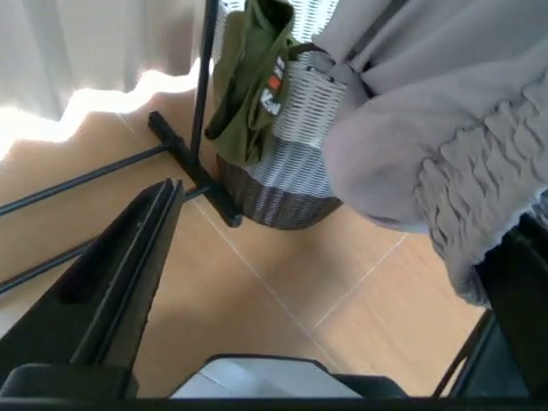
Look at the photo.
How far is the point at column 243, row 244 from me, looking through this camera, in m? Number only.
0.901

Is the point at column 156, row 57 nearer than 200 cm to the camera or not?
Yes

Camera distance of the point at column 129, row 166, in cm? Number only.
92.9

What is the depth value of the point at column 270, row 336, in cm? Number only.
80.0

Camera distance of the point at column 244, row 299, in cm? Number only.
82.8

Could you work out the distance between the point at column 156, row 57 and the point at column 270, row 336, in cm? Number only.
78.5

